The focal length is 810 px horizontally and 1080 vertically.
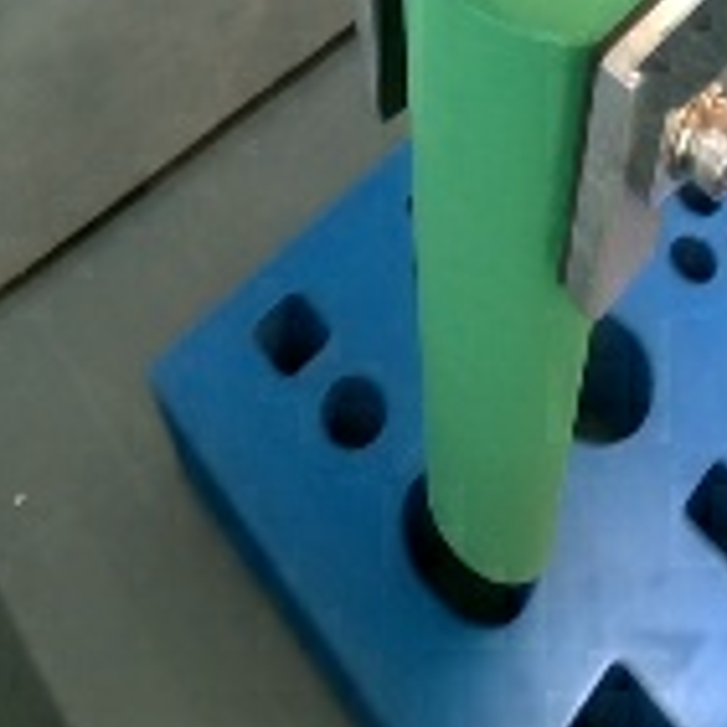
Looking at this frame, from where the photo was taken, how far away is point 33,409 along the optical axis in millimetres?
344

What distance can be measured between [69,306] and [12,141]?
0.058 m

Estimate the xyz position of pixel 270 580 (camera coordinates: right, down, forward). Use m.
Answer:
(-0.030, 0.054, 0.276)

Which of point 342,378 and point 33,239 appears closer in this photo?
point 342,378

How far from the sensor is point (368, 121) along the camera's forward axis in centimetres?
40.9

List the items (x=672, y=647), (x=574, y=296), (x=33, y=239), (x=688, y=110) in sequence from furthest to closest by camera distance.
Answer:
(x=33, y=239) > (x=672, y=647) > (x=574, y=296) > (x=688, y=110)

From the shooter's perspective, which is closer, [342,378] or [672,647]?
[672,647]

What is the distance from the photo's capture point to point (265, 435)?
0.273 m

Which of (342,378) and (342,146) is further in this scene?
(342,146)

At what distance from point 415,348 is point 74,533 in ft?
0.464

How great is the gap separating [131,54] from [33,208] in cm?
6.9

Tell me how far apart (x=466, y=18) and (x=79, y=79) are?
0.298 meters

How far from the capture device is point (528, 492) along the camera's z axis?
0.193m

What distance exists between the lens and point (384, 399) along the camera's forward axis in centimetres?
27.9

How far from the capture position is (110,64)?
1.240 ft

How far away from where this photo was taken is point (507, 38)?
0.374ft

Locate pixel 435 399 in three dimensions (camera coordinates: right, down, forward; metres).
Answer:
(0.017, 0.006, 0.185)

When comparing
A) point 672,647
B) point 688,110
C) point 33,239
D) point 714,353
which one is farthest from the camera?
point 33,239

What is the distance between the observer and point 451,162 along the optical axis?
0.135m

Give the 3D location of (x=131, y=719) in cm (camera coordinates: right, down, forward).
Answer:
(-7.8, 9.1, 28.8)

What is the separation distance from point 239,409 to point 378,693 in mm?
86

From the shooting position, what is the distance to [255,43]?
408mm

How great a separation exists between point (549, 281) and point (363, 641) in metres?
0.125
